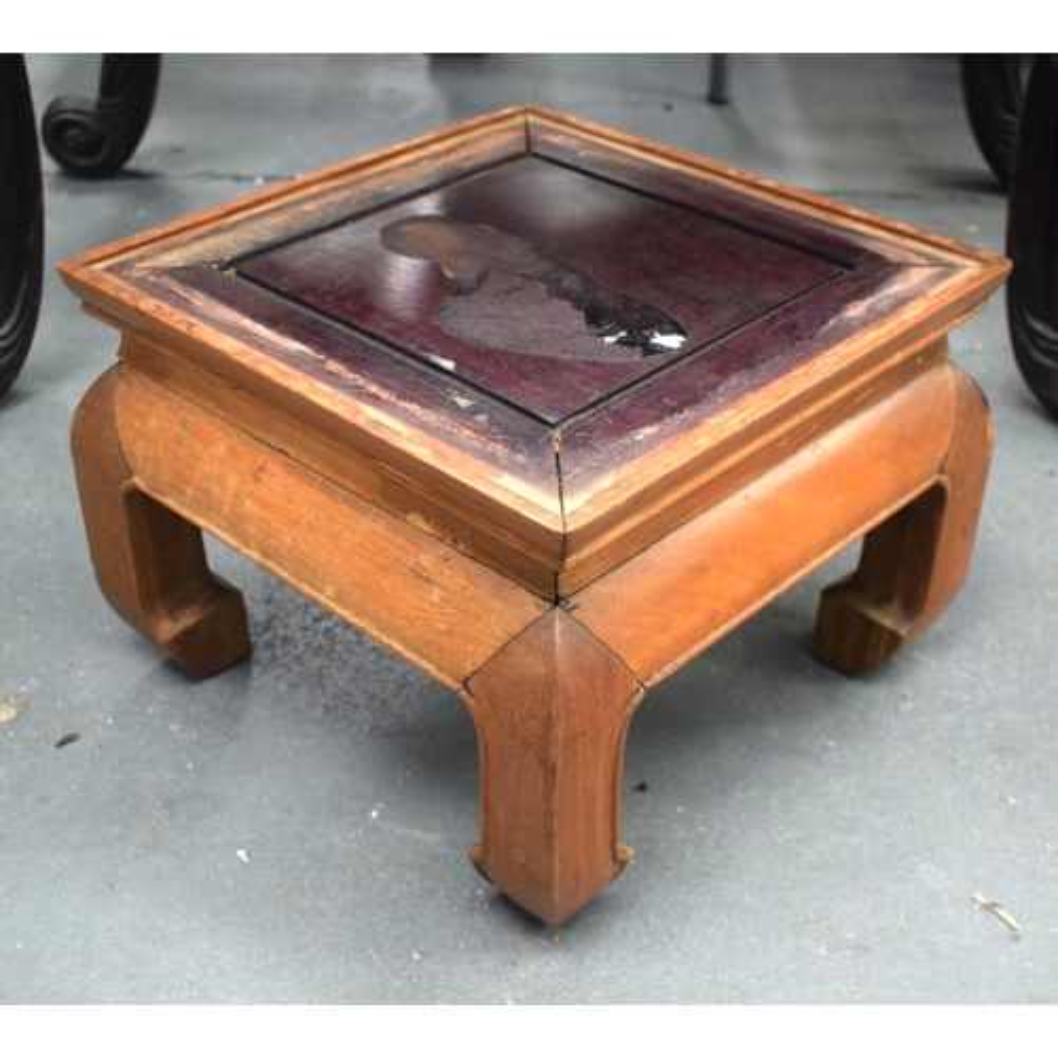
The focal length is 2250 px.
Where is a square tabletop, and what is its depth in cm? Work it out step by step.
Location: (538, 318)
Endpoints: (68, 280), (970, 312)
Apparent size = √((970 − 68)² + (312 − 280)²) = 903 px
Real size ≈ 46.7 cm
Distance from the camera = focal length × real size / apparent size = 2250 × 46.7 / 903 = 116.4 cm
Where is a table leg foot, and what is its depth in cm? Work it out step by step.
Location: (551, 764)
Endpoints: (546, 921), (555, 612)
Apparent size = √((555 − 546)² + (921 − 612)²) = 309 px
Real size ≈ 14.8 cm
Distance from the camera = focal length × real size / apparent size = 2250 × 14.8 / 309 = 107.8 cm
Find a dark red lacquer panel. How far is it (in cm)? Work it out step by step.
Location: (542, 280)
Endpoints: (238, 271), (834, 276)
Apparent size = √((834 − 238)² + (276 − 271)²) = 596 px
Real size ≈ 31.6 cm
Distance from the camera = focal length × real size / apparent size = 2250 × 31.6 / 596 = 119.3 cm
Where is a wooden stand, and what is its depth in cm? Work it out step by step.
Location: (538, 434)
Endpoints: (75, 428), (989, 447)
Apparent size = √((989 − 75)² + (447 − 428)²) = 914 px
Real size ≈ 46.5 cm
Distance from the camera = focal length × real size / apparent size = 2250 × 46.5 / 914 = 114.5 cm
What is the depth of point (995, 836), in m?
1.226
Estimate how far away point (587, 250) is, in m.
1.226
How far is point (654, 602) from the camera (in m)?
1.079
